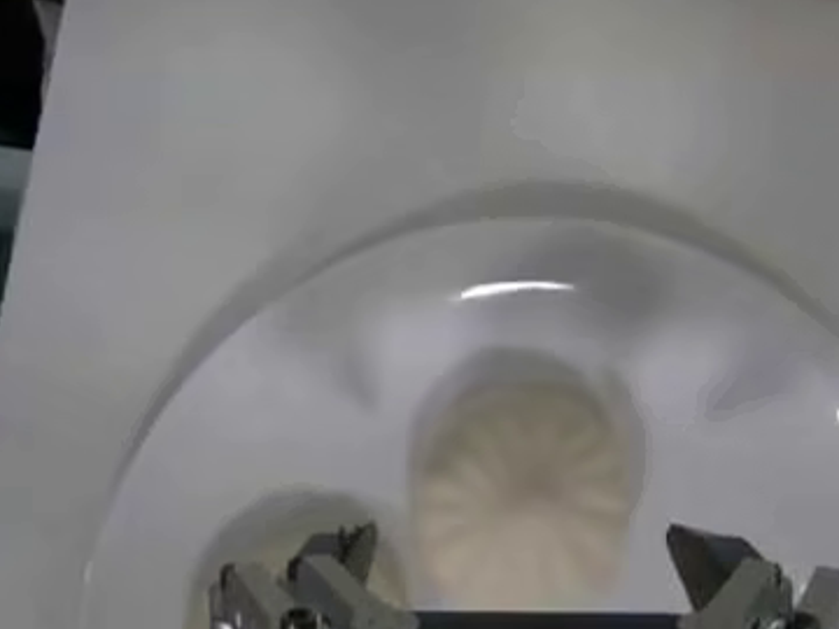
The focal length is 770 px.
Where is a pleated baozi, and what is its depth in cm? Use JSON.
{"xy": [527, 476], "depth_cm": 28.8}
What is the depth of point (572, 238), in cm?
27.6
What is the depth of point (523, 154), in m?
0.305
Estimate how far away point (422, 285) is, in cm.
27.8
